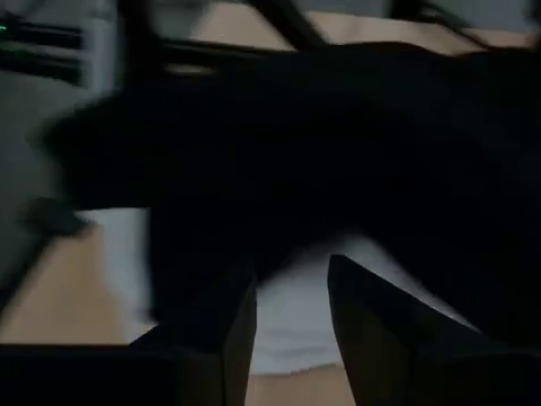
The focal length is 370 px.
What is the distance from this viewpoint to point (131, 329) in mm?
255

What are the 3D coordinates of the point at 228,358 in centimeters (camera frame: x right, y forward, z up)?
(-0.8, 6.6, -2.8)

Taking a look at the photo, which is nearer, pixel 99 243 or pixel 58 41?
pixel 99 243

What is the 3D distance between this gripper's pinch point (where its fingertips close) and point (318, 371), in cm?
15.7

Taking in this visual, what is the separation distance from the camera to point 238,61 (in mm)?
391

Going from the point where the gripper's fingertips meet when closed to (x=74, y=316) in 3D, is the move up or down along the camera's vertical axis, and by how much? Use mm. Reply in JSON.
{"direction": "down", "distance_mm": 66}

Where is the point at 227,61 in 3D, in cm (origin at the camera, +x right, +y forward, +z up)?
(-4.7, 38.9, 15.1)

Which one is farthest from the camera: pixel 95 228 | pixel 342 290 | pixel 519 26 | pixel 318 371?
pixel 519 26

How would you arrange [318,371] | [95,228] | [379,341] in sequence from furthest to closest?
[95,228]
[318,371]
[379,341]

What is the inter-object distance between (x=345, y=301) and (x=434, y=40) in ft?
1.38

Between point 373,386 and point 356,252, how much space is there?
0.15 meters

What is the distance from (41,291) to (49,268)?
0.02 m

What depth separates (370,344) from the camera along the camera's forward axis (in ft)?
0.25

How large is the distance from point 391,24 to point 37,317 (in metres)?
0.47

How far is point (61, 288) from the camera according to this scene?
27.7cm

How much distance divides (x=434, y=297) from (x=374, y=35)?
1.091ft

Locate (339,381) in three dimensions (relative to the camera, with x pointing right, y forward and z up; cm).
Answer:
(4.4, 23.1, -11.3)

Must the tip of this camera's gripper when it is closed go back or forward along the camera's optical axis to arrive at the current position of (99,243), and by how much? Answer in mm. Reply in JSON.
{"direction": "forward", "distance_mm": 188}

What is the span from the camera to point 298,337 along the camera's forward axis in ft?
0.73

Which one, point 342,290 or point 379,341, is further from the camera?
point 342,290

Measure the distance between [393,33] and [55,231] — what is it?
0.41 meters

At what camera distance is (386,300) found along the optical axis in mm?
75

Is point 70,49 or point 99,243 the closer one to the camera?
point 99,243

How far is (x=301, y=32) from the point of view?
0.29m

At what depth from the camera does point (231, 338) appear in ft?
0.22

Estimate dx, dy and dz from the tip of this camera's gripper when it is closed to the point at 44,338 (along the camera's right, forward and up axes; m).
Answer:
(-0.170, 0.147, -0.080)

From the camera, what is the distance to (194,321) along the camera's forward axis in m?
0.06
